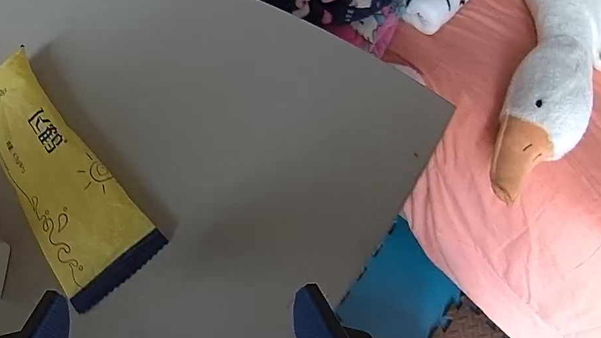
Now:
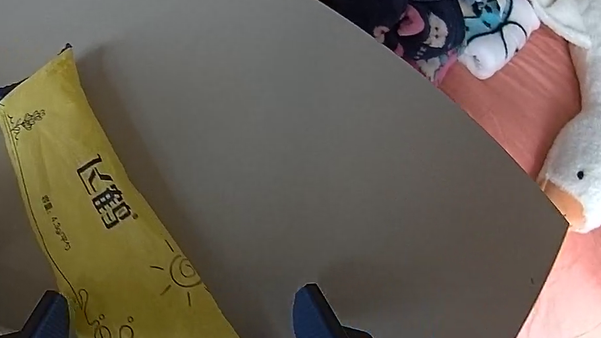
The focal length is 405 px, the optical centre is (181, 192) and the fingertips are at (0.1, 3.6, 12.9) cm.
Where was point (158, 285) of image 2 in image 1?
[82, 183]
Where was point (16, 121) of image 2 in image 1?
out of view
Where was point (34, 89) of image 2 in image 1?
out of view
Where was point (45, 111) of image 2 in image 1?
[6, 89]
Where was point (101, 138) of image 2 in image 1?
[43, 98]
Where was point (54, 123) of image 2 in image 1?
[12, 95]
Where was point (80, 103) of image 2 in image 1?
[29, 80]
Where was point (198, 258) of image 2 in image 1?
[114, 166]
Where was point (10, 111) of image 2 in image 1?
out of view
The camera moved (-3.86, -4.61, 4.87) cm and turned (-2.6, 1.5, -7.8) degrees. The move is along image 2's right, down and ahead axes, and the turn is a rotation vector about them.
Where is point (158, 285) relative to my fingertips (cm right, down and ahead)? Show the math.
Match in image 1: (82, 183)
Lens distortion: small
With the camera's turn undone = (82, 183) rotated by (2.6, -1.5, 7.8) degrees = (74, 150)
Shift in y = 150 - 285 = -135 px
Pixels from centre = 150 - 192 = -42 px
Depth = (focal length * move down - pixels from centre * move ahead) / shift = (405 * (-4.61) - (-42) * 4.87) / (-135) = (-1867.05 - (-204.54)) / (-135) = -1662.51 / (-135) = 12.3 cm
Right of the camera = (x - centre x) * depth / focal length = (158 - 181) * 12.3 / 405 = -0.7 cm
Down from the camera = (y - centre y) * depth / focal length = (285 - 192) * 12.3 / 405 = 2.8 cm
Offset = (right, down, depth) - fingertips = (-0.7, 2.8, 12.3) - (0.1, 3.6, 12.9) = (-0.8, -0.8, -0.6) cm
Between the fingers? yes
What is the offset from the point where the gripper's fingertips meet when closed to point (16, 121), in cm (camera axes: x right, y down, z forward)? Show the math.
Match in image 1: out of view, so can't triangulate
Depth ~ 14.5 cm
Right of the camera ~ -6.3 cm
Down from the camera ~ -2.7 cm
Offset = (right, down, depth) - fingertips = (-6.3, -2.7, 14.5) - (0.1, 3.6, 12.9) = (-6.4, -6.3, 1.6) cm
Between the fingers? no
